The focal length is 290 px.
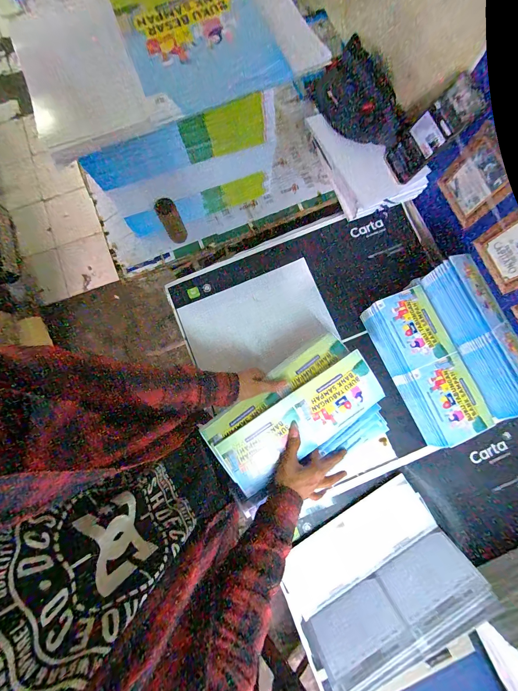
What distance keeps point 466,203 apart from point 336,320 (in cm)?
34.5

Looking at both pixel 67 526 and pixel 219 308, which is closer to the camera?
pixel 67 526

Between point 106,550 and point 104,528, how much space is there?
16 mm

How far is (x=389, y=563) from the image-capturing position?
574 mm

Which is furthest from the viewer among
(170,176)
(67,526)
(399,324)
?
(399,324)

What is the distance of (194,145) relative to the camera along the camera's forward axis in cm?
49.6

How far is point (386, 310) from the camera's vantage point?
0.606 meters

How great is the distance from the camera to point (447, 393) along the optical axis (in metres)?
0.572

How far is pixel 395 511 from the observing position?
592 millimetres

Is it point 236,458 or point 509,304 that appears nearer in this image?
point 236,458

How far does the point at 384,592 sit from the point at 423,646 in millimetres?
82

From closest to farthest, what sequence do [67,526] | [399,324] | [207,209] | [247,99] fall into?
[67,526], [247,99], [399,324], [207,209]

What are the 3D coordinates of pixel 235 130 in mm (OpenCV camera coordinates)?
(-40, -364, 499)

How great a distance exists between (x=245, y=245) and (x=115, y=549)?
619 millimetres

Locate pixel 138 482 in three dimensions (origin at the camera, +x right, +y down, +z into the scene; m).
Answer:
(-0.130, 0.148, 0.318)

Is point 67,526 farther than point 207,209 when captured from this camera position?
No

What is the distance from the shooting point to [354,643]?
20.03 inches

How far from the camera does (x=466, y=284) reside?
585 millimetres

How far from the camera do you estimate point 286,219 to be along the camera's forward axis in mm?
703

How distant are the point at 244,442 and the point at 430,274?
50.6cm

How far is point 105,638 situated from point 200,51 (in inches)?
29.02

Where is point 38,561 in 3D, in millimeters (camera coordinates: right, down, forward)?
(-150, 147, 201)

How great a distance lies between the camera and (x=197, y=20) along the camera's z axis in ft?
1.633
